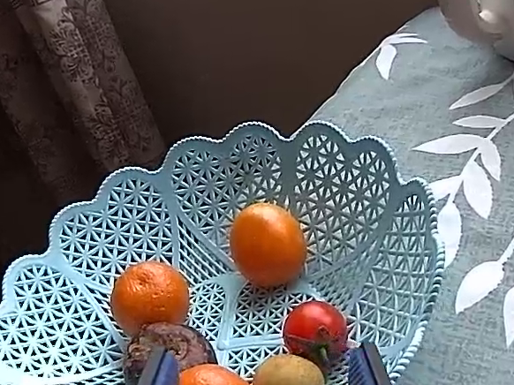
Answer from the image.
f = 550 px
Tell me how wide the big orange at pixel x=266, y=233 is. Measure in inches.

1.4 inches

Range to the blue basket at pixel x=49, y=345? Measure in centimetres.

25.5 centimetres

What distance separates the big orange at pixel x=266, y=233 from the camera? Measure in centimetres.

25.8 centimetres

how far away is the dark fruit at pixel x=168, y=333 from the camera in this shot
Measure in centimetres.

23.5 centimetres

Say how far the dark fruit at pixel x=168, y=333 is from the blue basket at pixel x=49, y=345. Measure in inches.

2.7 inches

